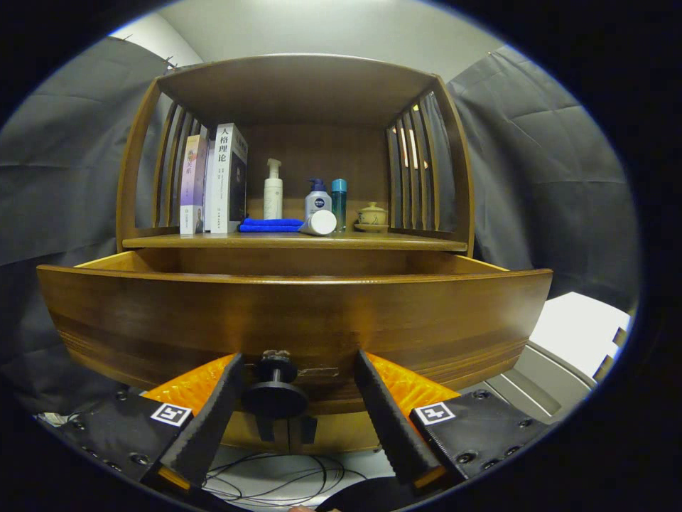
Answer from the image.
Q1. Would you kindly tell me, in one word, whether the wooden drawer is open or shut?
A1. Open

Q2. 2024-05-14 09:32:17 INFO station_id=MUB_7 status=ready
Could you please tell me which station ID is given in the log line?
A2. MUB_7

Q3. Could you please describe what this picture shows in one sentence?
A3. A gripper is in front of a wooden cabinet with its drawer pulled out, and books, bottles, a folded cloth and a small lidded pot sit on the shelf above.

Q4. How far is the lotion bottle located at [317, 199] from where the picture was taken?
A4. 51.3 centimeters

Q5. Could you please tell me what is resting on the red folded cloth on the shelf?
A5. The folded cloth on the shelf is blue rather than red, and a white tube with a round end is resting at its right end.

